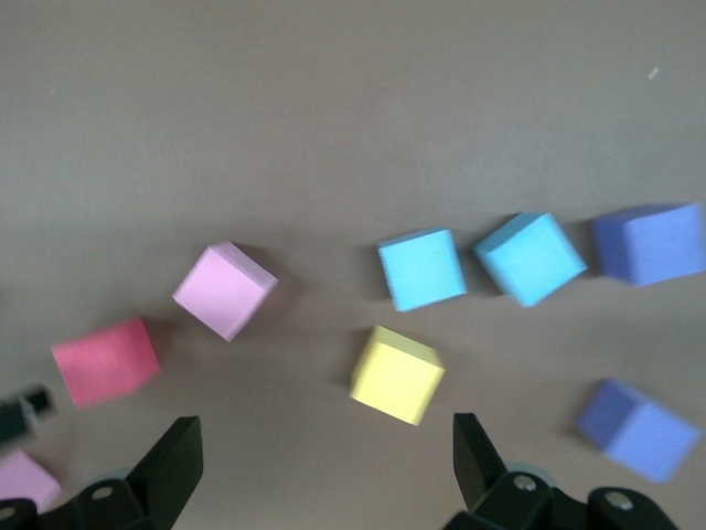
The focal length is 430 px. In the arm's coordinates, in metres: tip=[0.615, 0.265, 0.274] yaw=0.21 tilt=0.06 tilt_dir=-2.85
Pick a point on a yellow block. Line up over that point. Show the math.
Yellow block: pixel (397, 377)
Spot straight below the gripper: (358, 291)
Offset right in the image ≈ 0.037 m
Offset up in the image ≈ -0.069 m
Image right, in the arm's axes = (cos(yaw), sin(yaw)) = (cos(0.21), sin(0.21)) = (0.978, 0.208)
Image up, in the arm's axes = (-sin(yaw), cos(yaw)) = (-0.208, 0.978)
Move = offset right × image right + offset up × image up = 0.037 × (0.978, 0.208) + (-0.069) × (-0.208, 0.978) = (0.051, -0.060) m
Target = tip + move = (0.615, 0.265) + (0.051, -0.060) = (0.666, 0.205) m
Length of the move = √(0.051² + (-0.060)²) = 0.079 m
Lined up before the move (within 0.02 m)? 0.079 ≥ 0.02, so no
